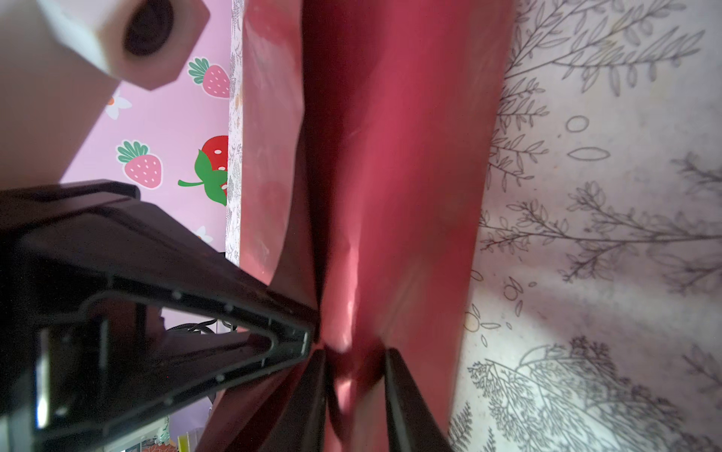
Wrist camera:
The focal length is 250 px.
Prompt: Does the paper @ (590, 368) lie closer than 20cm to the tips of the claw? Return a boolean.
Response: True

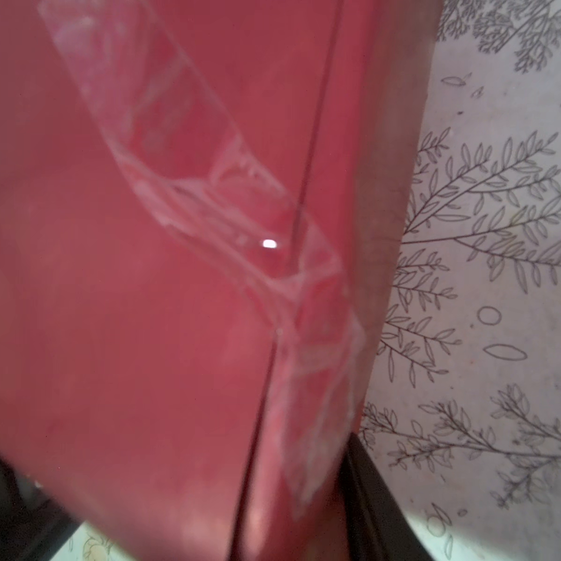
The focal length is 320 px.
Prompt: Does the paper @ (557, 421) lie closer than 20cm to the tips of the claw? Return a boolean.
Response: True

